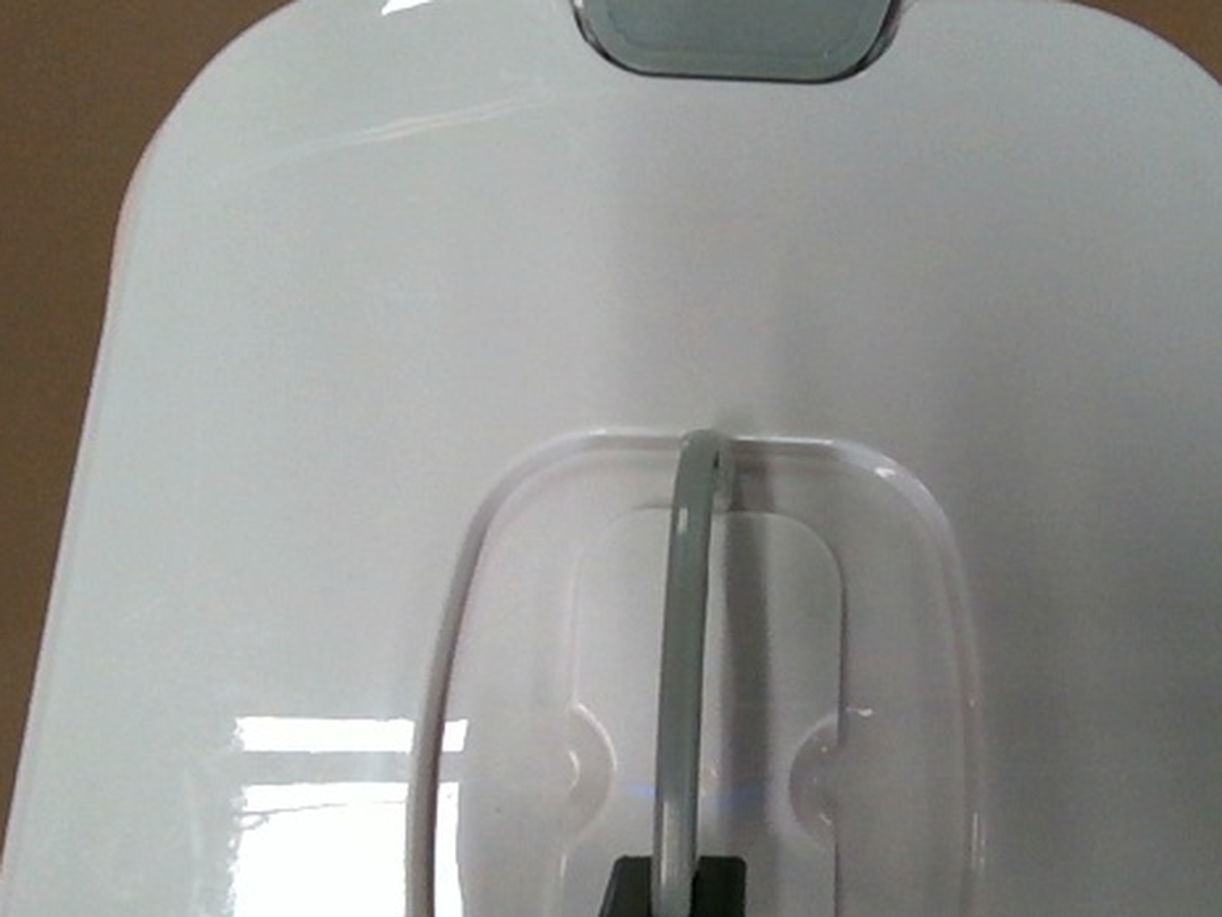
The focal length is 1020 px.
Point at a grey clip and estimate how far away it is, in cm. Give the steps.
Location: (675, 3)
Edges: (583, 1), (888, 15)
Size in pixels = sqrt((888 - 583)^2 + (15 - 1)^2) = 305 px
Physical size ≈ 6.2 cm
Depth = focal length * physical size / size in pixels = 1020 * 6.2 / 305 = 20.7 cm
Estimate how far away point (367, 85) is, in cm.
20.8
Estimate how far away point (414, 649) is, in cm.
18.4
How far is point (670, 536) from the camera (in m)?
0.177
